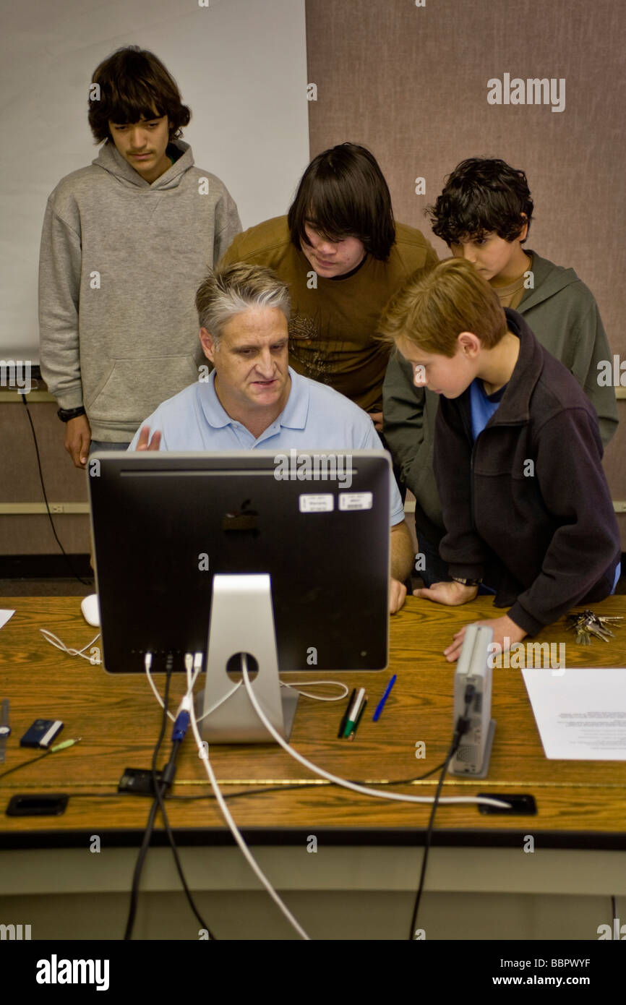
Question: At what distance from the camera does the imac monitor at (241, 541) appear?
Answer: 2.209 m

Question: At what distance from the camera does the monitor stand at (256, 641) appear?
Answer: 2.193 m

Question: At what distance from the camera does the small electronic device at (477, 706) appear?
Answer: 2.118 m

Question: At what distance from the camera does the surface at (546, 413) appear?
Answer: 2.474 m

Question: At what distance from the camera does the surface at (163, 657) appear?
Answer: 2.291 m

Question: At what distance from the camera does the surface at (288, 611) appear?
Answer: 2.250 m

